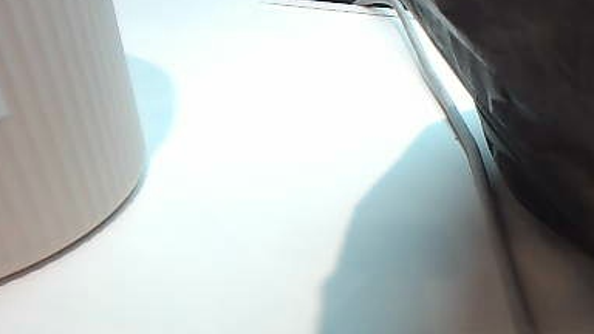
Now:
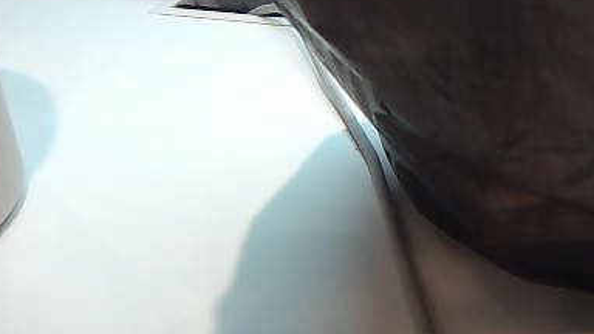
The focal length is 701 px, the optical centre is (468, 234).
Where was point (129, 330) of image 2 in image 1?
[240, 306]
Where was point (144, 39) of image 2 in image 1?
[255, 28]
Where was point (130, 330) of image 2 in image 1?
[242, 306]
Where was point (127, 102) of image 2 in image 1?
[239, 88]
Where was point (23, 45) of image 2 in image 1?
[144, 32]
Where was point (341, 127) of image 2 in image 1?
[441, 116]
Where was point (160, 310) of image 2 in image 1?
[269, 288]
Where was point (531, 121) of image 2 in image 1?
out of view
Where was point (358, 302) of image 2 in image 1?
[457, 290]
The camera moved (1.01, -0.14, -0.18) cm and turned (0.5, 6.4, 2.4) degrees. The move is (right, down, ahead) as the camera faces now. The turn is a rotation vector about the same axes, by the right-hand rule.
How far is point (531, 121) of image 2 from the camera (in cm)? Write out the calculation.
In image 1: out of view, so can't triangulate
Depth ≈ 17.2 cm
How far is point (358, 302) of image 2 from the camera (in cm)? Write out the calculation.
In image 1: (457, 290)
Lens distortion: small
With the camera's turn undone = (457, 290) rotated by (-0.5, -6.4, -2.4) degrees = (381, 299)
Disparity in x = 381 - 358 = 23 px
Pixels from centre = 381 - 468 = -87 px
Depth = (focal length * move right - pixels from centre * move ahead) / disparity = (701 * 1.01 - (-87) * (-0.18)) / 23 = (708.01 - 15.66) / 23 = 692.35 / 23 = 30.1 cm
